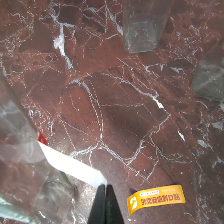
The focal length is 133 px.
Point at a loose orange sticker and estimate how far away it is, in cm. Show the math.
Pixel: (155, 199)
Opposite edges: (127, 204), (183, 192)
Apparent size = sqrt((183 - 127)^2 + (204 - 192)^2) = 57 px
Real size: about 7.6 cm
Distance = focal length * real size / apparent size = 133 * 7.6 / 57 = 17.7 cm
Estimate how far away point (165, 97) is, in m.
0.200
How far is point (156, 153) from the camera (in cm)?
19.1
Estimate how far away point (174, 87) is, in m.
0.200
